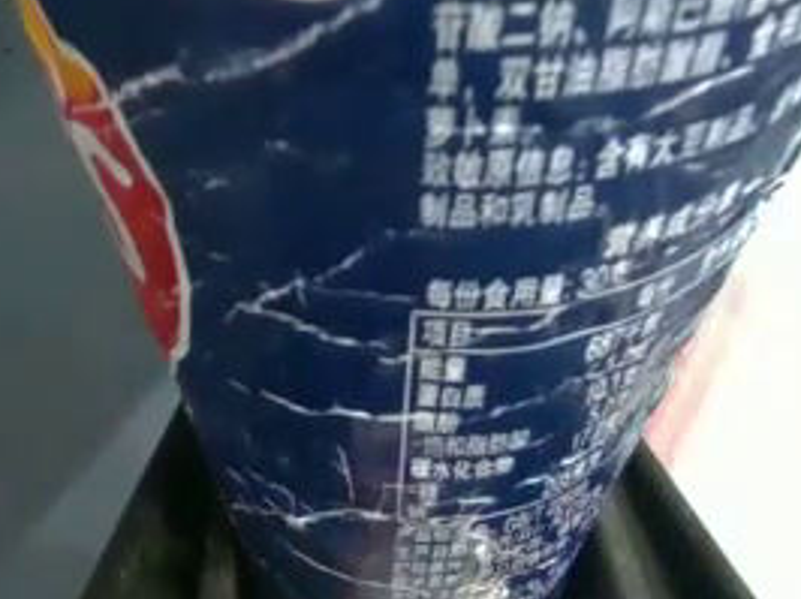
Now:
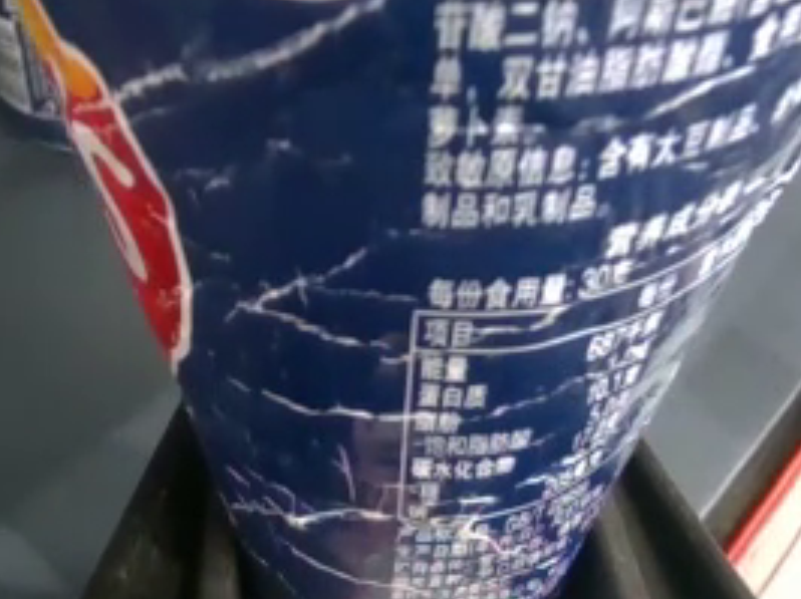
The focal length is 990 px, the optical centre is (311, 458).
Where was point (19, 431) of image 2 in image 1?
out of view
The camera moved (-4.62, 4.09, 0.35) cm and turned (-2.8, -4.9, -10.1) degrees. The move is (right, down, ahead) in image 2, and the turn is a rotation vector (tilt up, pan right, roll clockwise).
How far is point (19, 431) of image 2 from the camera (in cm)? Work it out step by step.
In image 1: out of view, so can't triangulate
Depth ≈ 26.5 cm
